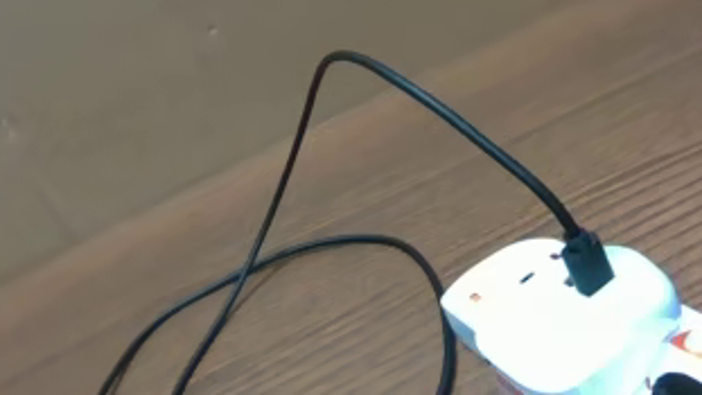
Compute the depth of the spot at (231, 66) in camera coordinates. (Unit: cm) Roughly 60.3 cm.
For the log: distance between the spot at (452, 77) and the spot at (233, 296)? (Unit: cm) I'd say 26.6 cm.
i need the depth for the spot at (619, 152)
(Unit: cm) Close to 43.3 cm.
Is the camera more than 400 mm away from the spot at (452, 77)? yes
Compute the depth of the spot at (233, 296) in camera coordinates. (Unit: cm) Somewhere near 46.2 cm.
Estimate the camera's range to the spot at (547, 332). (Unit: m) Close to 0.268 m.
